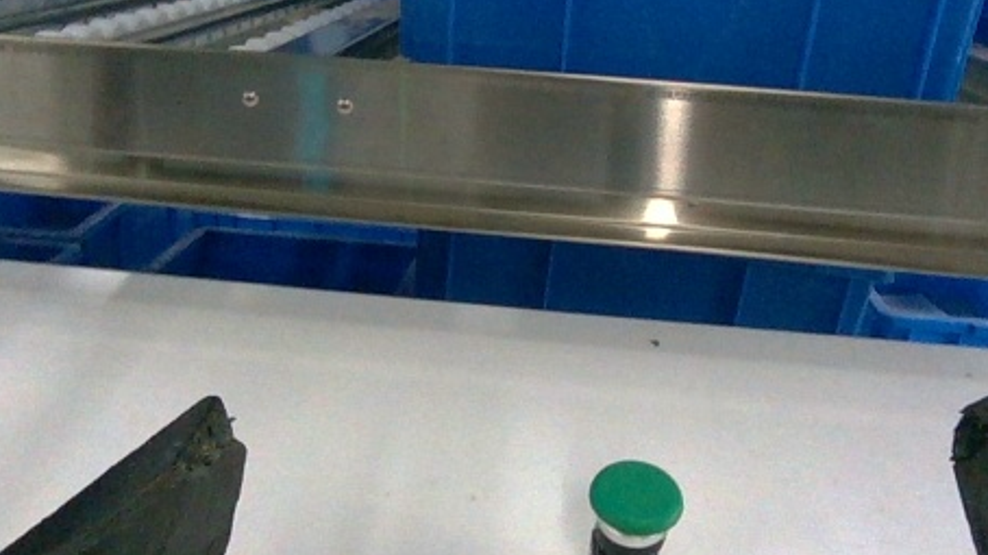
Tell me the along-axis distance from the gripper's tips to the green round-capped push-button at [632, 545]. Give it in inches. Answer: 7 inches forward.
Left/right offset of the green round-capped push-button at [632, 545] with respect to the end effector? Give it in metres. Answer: Approximately 0.03 metres right.
